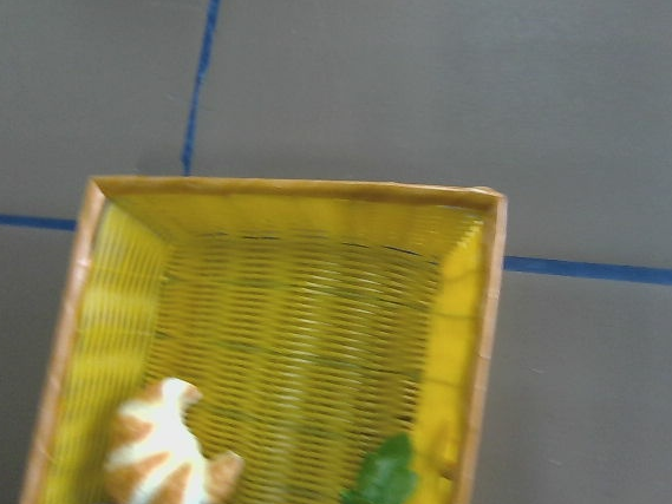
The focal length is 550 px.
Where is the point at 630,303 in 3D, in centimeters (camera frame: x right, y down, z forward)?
(19.0, 3.4, 34.8)

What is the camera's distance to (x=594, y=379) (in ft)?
1.14

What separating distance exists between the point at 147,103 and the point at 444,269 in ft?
0.94

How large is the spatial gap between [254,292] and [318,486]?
0.464 feet

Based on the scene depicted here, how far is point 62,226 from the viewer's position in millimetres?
467

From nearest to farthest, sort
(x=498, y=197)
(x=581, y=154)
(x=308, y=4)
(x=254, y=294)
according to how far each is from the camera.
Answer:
(x=498, y=197) → (x=581, y=154) → (x=254, y=294) → (x=308, y=4)

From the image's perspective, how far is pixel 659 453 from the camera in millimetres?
334

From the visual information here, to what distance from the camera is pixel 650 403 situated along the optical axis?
1.111 ft

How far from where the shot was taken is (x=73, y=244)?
0.46 meters

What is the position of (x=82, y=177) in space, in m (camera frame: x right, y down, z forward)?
(-0.215, -0.063, 0.468)

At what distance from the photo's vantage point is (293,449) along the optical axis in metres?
0.38

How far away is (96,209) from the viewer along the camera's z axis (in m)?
0.37

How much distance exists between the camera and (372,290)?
38.4cm

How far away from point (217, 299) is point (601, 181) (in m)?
0.28

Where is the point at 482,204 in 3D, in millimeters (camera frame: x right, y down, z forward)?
(85, -27, 315)

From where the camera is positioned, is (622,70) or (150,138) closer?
(622,70)

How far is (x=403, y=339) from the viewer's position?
370 millimetres

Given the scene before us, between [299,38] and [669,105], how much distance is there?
10.75 inches

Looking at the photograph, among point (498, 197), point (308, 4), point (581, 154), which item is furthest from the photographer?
point (308, 4)

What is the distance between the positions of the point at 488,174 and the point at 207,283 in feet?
0.73

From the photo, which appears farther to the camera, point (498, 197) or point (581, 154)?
point (581, 154)

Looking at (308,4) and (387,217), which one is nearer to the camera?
(387,217)

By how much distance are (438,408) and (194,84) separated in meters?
0.32
